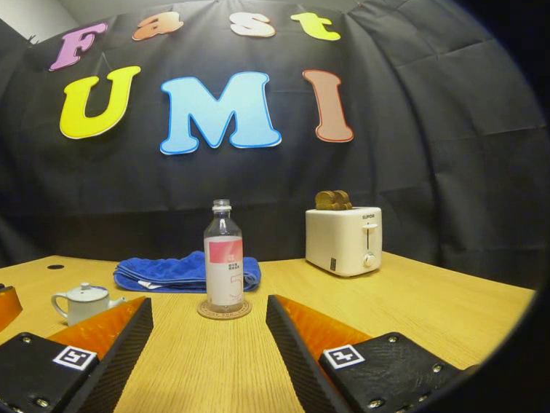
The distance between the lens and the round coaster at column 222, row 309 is 13.0 inches.
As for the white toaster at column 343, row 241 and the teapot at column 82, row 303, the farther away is the white toaster.
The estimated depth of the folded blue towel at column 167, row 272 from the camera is 17.8 inches.
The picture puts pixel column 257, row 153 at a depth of 25.3 inches.
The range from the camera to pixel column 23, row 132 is 17.7 inches.
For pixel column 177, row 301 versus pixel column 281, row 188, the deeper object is pixel column 281, row 188.
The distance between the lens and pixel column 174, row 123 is 23.3 inches.
